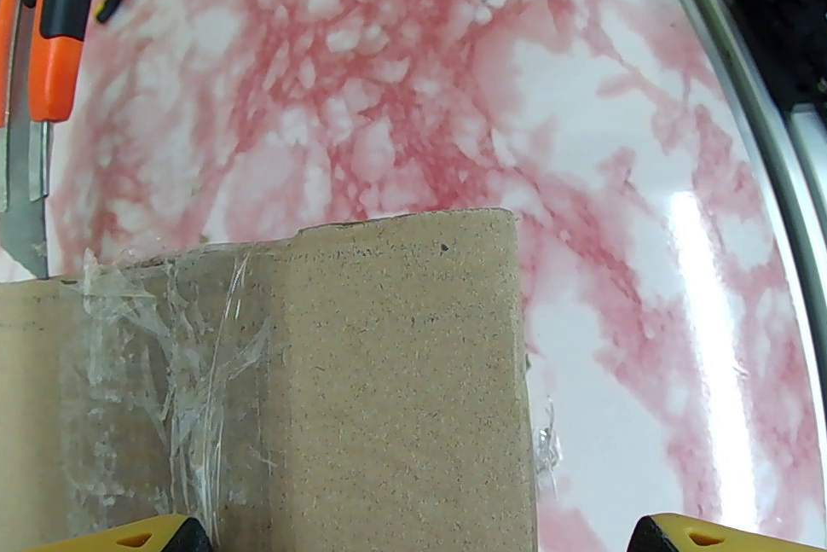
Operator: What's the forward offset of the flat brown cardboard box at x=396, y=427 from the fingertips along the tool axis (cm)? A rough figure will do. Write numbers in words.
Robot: One centimetre.
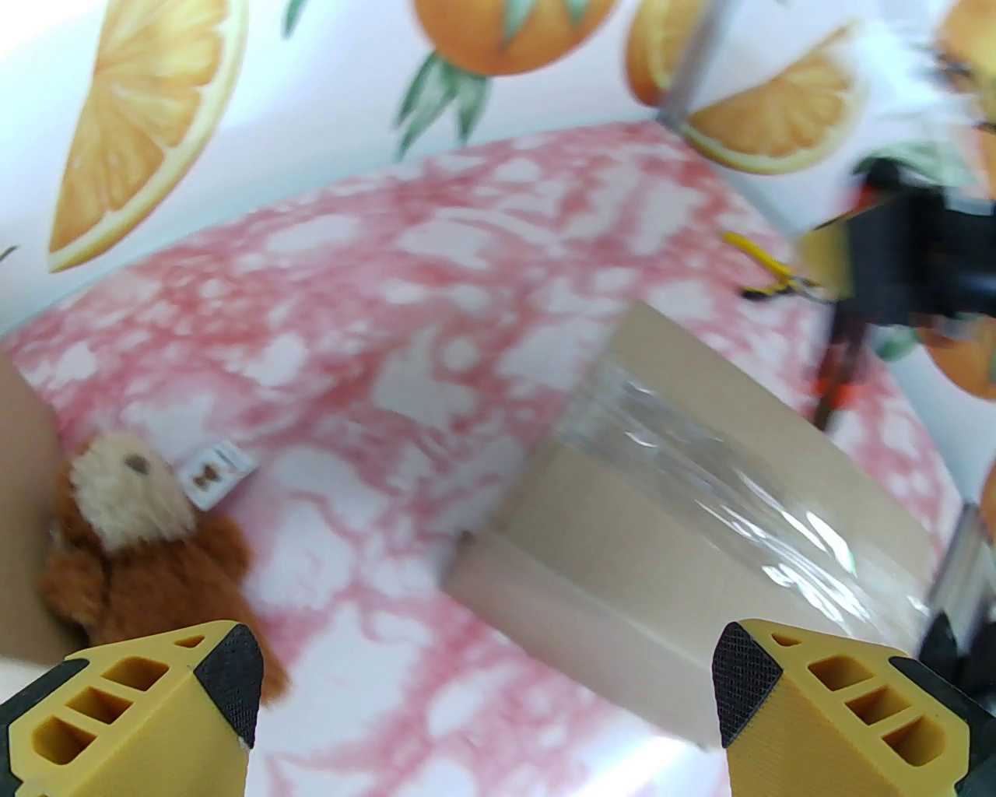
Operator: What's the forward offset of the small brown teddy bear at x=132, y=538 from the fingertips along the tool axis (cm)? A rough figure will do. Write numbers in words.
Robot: Ten centimetres.
